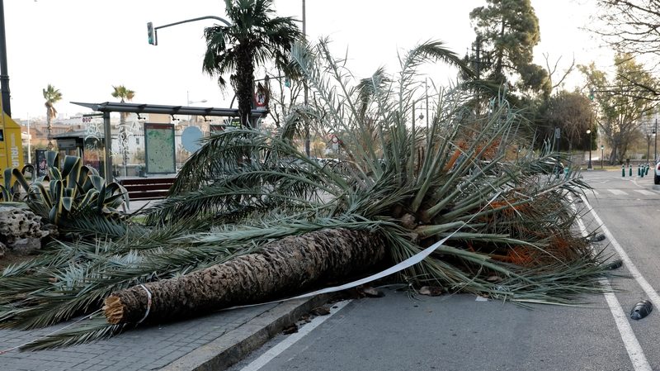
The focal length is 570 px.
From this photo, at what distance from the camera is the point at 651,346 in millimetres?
4543

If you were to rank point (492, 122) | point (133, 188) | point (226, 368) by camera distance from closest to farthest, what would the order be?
point (226, 368)
point (492, 122)
point (133, 188)

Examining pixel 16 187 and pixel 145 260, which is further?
pixel 16 187

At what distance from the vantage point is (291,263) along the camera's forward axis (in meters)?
5.57

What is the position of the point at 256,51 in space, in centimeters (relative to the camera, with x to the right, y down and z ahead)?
(-224, -406, 1719)

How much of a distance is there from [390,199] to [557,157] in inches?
98.7

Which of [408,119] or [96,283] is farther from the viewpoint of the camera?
[408,119]

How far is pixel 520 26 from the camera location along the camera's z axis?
157 ft

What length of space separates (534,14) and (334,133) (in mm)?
45675

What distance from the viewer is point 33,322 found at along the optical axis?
15.9 feet

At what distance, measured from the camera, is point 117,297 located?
4418 mm

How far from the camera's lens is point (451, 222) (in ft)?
22.6

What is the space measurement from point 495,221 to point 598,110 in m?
56.8

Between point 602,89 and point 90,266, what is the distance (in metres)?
24.3

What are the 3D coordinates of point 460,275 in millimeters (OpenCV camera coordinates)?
(1467, 1009, 6355)

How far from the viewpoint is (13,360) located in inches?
159

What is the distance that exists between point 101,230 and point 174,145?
1277cm

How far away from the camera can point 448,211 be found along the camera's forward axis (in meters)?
7.13

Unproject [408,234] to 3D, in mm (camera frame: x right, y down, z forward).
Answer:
(933, 576, 6707)

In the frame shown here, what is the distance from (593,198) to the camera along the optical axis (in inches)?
758

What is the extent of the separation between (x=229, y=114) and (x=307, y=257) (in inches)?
544

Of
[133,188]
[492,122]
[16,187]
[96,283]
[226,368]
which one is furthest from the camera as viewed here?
[133,188]

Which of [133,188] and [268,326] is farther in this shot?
[133,188]
